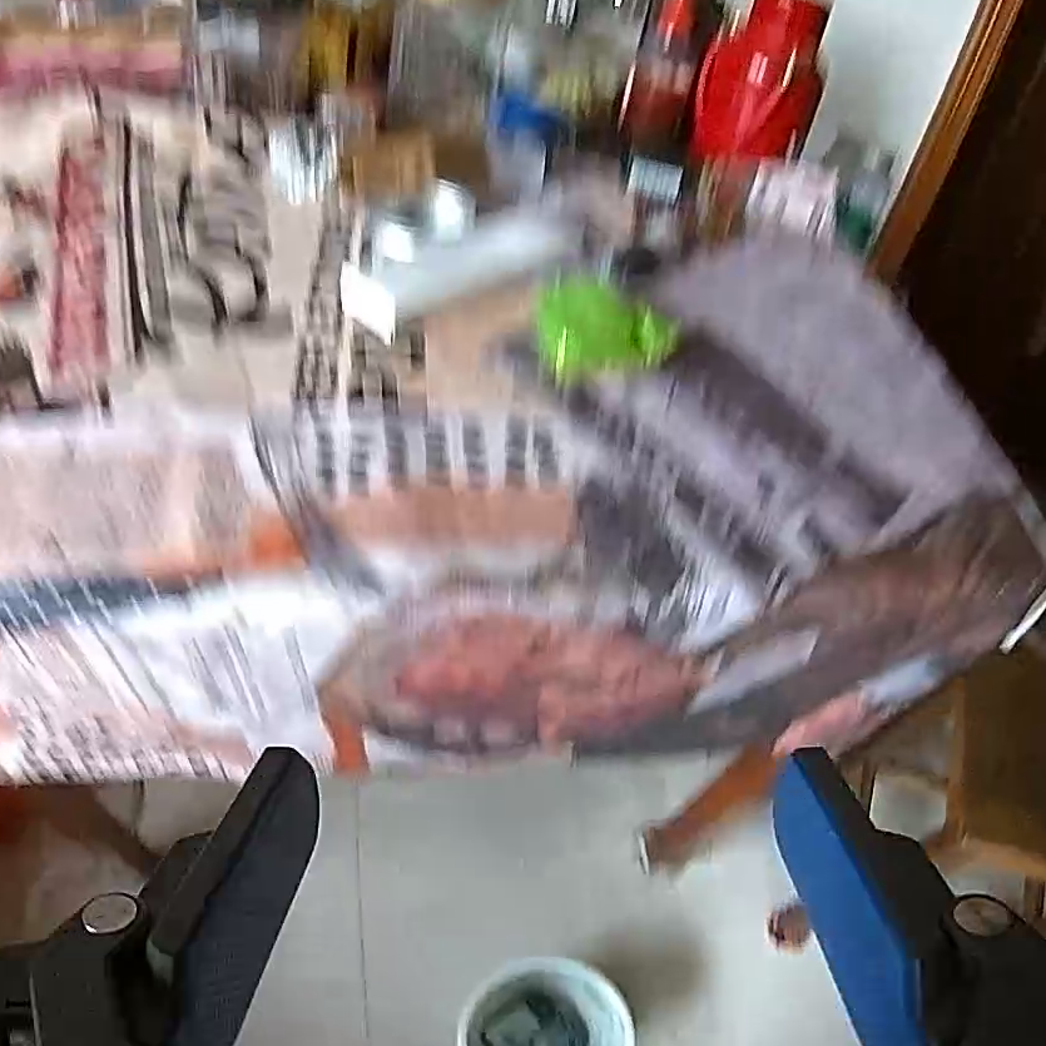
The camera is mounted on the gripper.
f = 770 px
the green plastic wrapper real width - 6.9 cm.
